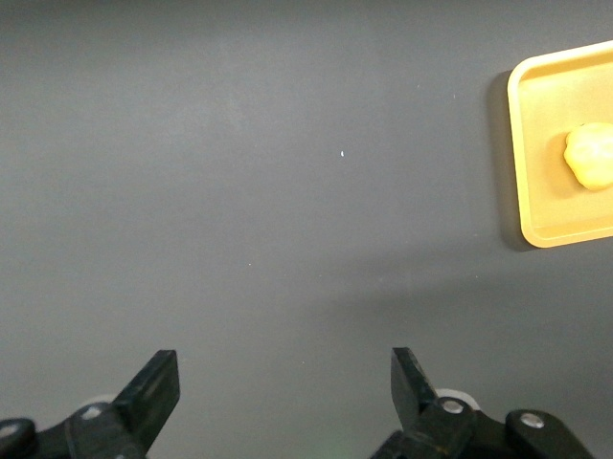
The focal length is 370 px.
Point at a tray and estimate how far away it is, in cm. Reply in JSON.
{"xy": [536, 143], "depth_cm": 53.2}
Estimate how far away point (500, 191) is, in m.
0.548
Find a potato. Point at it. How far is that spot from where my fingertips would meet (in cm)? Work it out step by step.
Where the fingertips would meet: at (286, 373), depth ~ 16.4 cm
Potato: at (591, 156), depth ~ 48.8 cm
Forward = object depth - fingertip depth = 48.8 - 16.4 = 32.4 cm
Right of the fingertips ~ 38.4 cm
Down from the fingertips ~ -16.5 cm
Distance = sqrt(forward**2 + right**2 + down**2) = sqrt(32.4**2 + 38.4**2 + (-16.5)**2) = 52.9 cm
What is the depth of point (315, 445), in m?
0.624
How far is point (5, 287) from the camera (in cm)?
58.8
